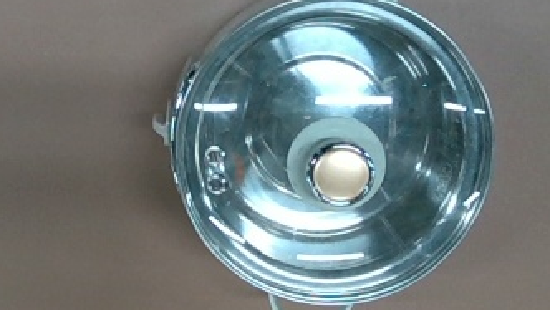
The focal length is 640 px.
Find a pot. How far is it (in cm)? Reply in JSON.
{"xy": [325, 130], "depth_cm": 45.2}
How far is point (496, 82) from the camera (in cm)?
60.4
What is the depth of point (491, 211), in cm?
62.6
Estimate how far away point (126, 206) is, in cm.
63.6
